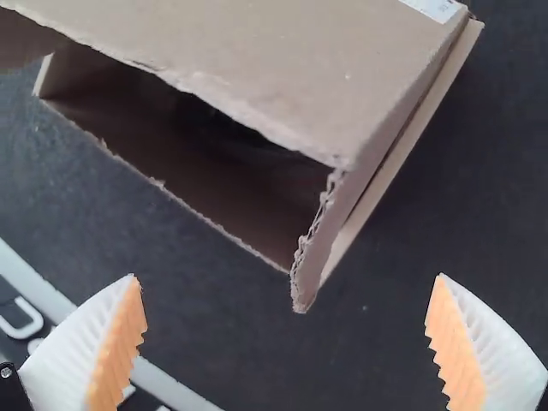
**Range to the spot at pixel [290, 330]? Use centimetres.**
29.2 cm

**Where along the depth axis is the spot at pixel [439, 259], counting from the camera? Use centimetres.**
25.4 cm

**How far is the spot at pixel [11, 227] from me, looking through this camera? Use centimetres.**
35.7 cm

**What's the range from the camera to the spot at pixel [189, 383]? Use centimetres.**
32.9 cm

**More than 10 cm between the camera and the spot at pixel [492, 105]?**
yes

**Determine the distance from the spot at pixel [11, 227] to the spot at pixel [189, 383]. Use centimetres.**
21.0 cm

